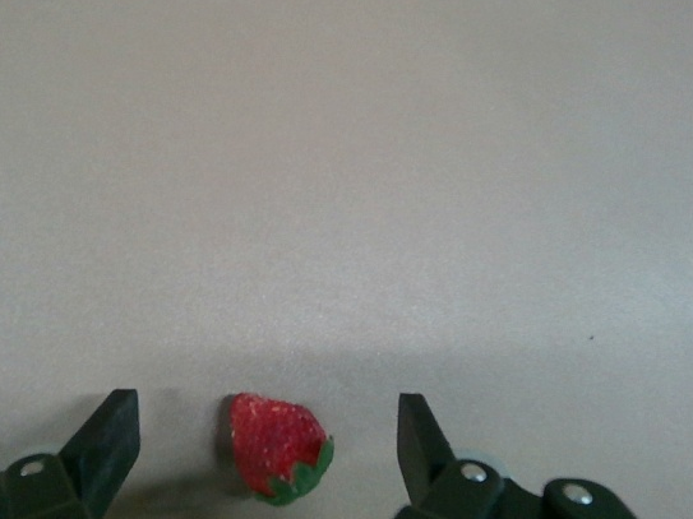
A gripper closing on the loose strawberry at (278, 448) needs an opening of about 3.0 centimetres.
